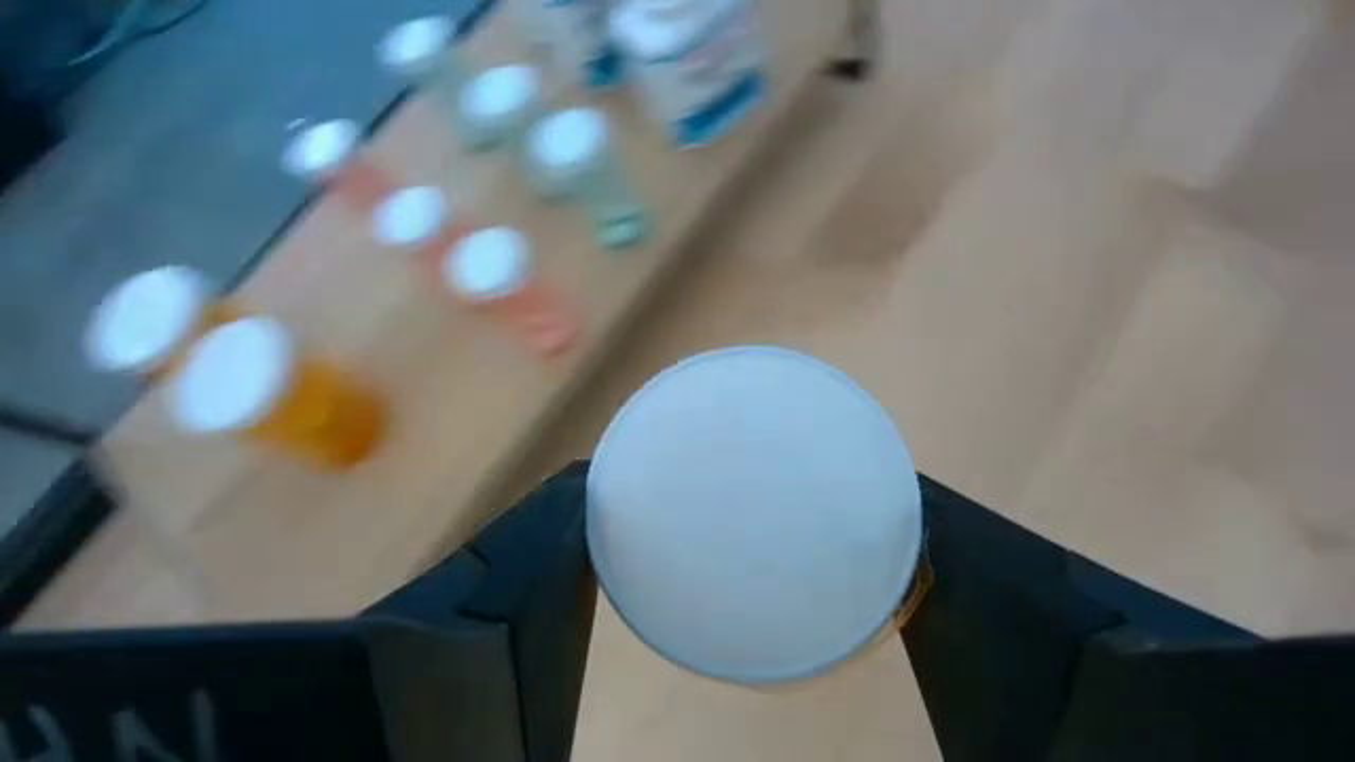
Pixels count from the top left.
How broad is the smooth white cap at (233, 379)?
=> 4.9 centimetres
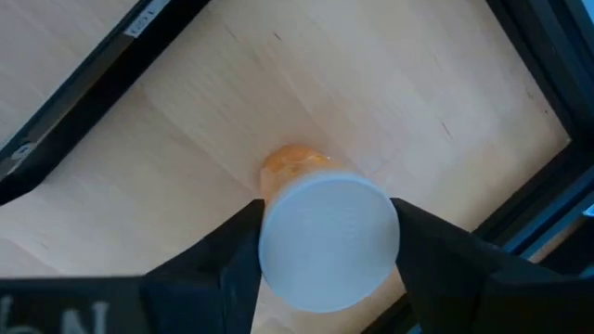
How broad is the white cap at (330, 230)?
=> 4.1 centimetres
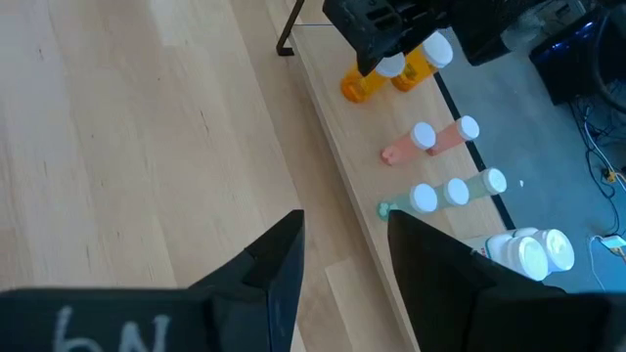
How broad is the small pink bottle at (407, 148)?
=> 2.5 centimetres
